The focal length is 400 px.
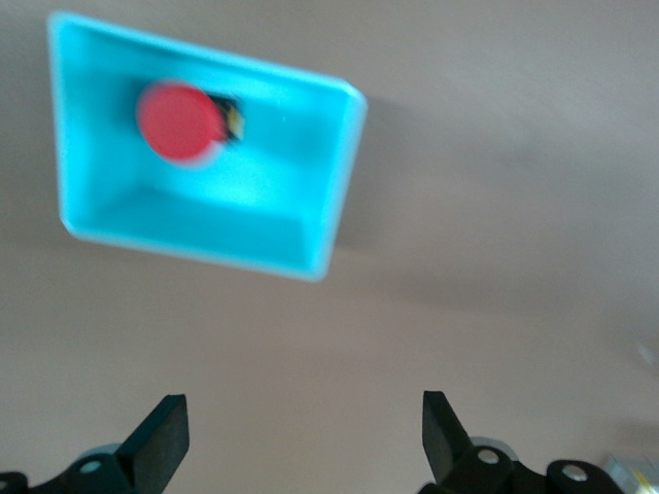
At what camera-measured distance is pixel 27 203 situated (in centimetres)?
28.3

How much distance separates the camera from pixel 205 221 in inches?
10.34

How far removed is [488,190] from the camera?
295 mm

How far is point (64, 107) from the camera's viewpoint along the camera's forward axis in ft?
0.669

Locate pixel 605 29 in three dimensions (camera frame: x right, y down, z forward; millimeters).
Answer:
(175, -142, 253)

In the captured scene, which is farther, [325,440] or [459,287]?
[325,440]

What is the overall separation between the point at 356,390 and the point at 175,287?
185mm

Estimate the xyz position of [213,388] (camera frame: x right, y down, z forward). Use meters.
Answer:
(-0.108, 0.124, 0.360)

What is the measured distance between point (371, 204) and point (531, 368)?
0.225 m

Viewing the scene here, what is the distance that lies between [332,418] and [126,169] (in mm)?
281

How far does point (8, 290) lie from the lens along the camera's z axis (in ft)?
1.020

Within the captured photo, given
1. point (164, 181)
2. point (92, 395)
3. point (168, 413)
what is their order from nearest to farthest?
point (168, 413), point (164, 181), point (92, 395)

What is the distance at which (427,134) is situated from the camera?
27.6 centimetres

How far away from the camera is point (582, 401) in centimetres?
38.8

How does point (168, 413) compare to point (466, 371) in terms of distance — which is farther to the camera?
point (466, 371)

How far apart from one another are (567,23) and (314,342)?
29.3 centimetres

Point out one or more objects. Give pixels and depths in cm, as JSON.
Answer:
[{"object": "cyan bin", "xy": [206, 221], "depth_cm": 26.3}]

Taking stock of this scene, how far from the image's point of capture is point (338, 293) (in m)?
0.325
